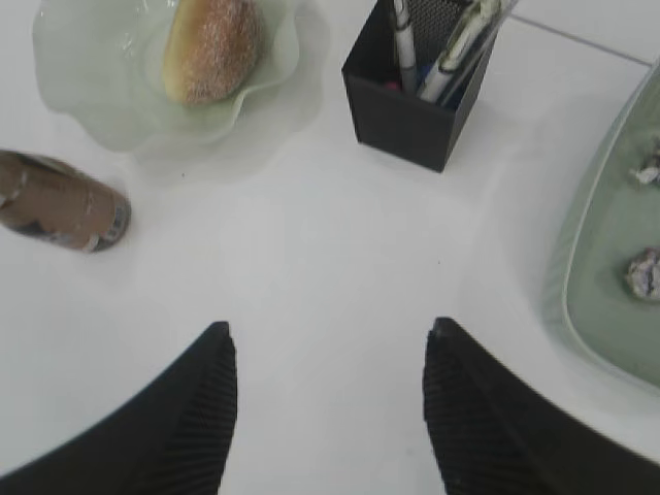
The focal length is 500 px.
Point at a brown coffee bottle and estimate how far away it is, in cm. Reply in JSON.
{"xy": [52, 203], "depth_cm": 32.6}
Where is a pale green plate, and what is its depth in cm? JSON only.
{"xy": [99, 48], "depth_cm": 43.1}
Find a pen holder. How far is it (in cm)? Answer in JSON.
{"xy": [414, 129], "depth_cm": 32.4}
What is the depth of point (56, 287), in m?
0.41
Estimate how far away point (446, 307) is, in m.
0.36
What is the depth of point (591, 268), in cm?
34.8
